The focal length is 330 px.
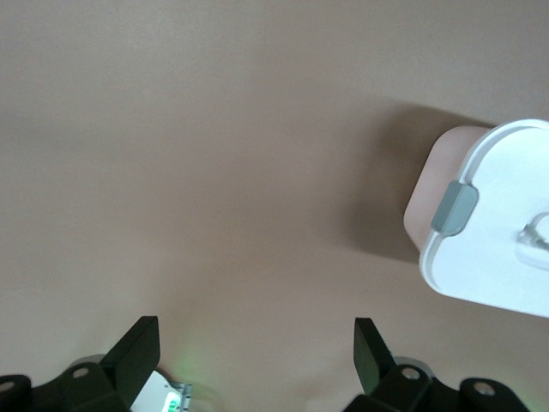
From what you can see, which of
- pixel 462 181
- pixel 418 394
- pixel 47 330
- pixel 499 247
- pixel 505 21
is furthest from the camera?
pixel 47 330

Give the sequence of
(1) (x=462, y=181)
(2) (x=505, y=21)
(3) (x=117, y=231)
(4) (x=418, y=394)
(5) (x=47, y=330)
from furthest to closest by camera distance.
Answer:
(5) (x=47, y=330), (3) (x=117, y=231), (2) (x=505, y=21), (1) (x=462, y=181), (4) (x=418, y=394)

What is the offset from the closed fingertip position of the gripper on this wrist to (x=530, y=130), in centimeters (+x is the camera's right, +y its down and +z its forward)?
(28.6, -14.8, 19.5)

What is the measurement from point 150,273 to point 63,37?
38.2 cm

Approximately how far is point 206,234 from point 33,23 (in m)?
0.38

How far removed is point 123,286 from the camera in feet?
1.97

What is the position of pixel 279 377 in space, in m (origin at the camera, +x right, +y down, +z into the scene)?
(0.004, 0.351, 0.694)

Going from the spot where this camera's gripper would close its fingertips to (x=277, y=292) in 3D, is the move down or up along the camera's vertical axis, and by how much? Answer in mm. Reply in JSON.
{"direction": "down", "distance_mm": 90}

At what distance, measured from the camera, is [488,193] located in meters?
0.38

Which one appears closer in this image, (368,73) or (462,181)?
(462,181)

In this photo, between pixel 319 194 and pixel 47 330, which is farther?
pixel 47 330

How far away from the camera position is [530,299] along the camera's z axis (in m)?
0.45

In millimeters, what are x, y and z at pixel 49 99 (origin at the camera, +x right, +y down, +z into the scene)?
(-330, -160, 477)

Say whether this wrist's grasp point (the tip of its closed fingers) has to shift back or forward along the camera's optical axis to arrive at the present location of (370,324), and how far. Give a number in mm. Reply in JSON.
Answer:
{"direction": "back", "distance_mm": 25}

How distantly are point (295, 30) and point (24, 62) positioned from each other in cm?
37.8

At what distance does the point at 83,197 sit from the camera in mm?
535

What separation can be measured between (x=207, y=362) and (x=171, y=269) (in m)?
0.23

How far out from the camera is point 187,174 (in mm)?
525

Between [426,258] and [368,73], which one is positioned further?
[368,73]

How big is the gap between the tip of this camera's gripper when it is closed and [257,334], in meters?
0.52

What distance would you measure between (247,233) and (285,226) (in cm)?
6.5

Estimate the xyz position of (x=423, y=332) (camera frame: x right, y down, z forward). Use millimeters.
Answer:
(291, 245, 659)

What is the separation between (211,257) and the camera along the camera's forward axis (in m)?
0.58

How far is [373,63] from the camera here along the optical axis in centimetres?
47.1

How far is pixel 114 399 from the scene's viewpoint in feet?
0.28

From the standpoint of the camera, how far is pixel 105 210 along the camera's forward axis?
0.54 meters

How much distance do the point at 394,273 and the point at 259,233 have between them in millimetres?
257
